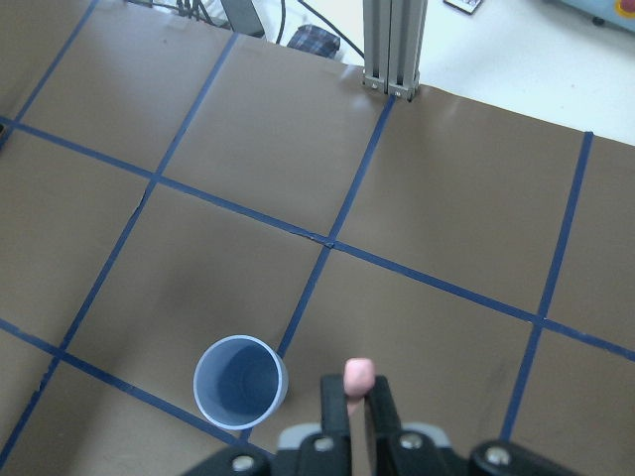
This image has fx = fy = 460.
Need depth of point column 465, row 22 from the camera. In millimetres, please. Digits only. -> 701
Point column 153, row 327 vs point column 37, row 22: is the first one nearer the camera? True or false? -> true
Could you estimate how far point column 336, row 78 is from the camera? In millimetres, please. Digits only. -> 611
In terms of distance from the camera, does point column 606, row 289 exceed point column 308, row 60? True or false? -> false
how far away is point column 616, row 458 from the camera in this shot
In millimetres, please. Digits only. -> 444
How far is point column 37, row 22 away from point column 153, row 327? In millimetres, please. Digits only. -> 526
